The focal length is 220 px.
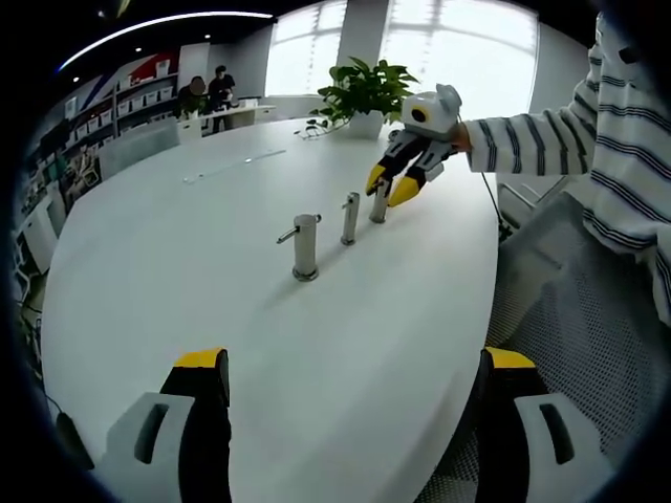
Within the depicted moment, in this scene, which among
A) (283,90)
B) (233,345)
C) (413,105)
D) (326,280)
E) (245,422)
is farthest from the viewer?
(283,90)

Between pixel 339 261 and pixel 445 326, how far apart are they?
13.2 centimetres

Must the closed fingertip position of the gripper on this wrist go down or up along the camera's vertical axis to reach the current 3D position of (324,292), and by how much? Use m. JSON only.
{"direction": "up", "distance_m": 0.023}

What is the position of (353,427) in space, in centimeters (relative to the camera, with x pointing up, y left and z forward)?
(-11.7, -0.2, 11.9)

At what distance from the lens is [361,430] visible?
0.385 feet

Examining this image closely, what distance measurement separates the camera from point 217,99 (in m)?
2.32

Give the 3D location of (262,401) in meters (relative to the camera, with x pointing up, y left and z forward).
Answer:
(-0.103, 0.062, 0.123)

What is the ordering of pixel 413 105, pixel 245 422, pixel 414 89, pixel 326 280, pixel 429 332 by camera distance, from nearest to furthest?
pixel 245 422, pixel 429 332, pixel 326 280, pixel 413 105, pixel 414 89

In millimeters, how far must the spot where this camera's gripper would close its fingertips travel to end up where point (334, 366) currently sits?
49

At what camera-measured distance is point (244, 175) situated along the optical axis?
16.00 inches

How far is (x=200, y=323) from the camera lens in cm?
15.9

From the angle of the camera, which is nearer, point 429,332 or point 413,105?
point 429,332

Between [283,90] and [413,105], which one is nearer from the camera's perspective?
[413,105]

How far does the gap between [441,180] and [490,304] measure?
0.41 meters

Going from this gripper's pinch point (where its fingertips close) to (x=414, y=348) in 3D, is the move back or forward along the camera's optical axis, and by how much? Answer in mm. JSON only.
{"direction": "forward", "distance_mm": 58}

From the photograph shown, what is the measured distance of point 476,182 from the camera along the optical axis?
1.977 ft

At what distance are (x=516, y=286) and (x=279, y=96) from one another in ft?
13.35

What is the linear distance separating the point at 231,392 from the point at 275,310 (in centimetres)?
8.4

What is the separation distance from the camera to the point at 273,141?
645mm

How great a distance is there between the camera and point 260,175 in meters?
0.41

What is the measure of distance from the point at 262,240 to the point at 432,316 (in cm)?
21.0

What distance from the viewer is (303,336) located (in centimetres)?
17.0

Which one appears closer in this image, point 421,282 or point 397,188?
point 421,282

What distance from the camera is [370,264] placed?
0.25m

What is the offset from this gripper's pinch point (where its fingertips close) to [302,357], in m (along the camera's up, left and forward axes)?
(-0.021, 0.040, 0.041)

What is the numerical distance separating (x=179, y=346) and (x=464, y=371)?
9.80 inches

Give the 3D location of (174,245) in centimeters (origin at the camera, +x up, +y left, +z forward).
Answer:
(1.3, 23.2, 22.5)
